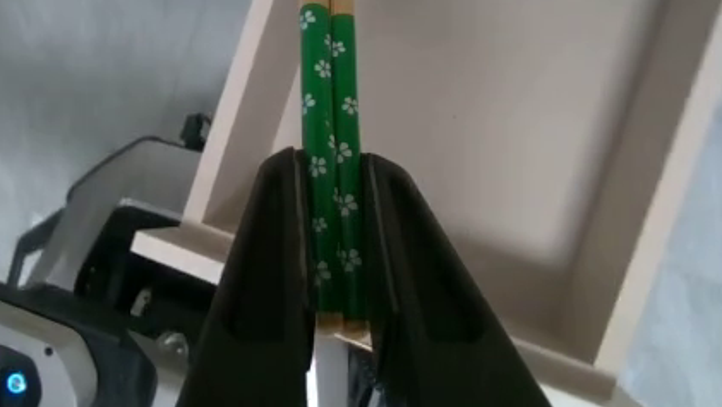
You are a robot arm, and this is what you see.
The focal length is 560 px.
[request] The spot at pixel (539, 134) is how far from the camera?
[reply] 0.587 meters
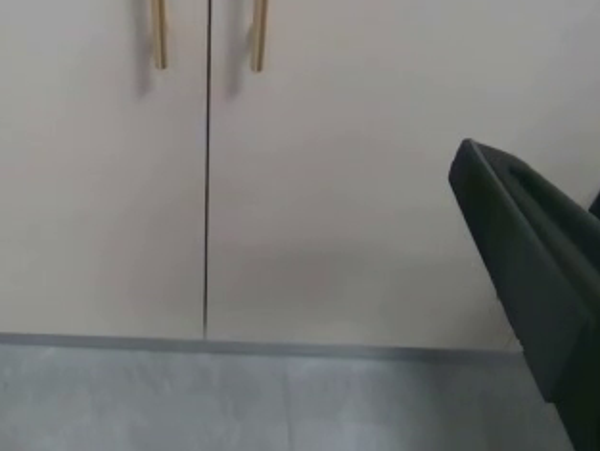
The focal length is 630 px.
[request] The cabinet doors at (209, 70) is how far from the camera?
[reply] 0.528 meters
